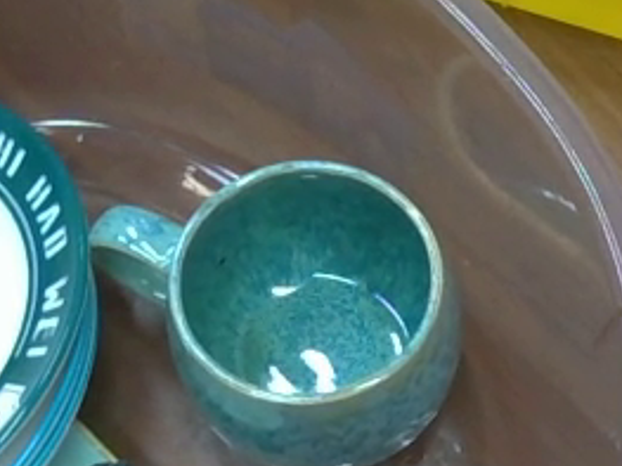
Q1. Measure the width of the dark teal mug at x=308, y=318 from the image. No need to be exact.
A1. 10 centimetres

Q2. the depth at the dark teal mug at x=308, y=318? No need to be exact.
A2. 39 centimetres

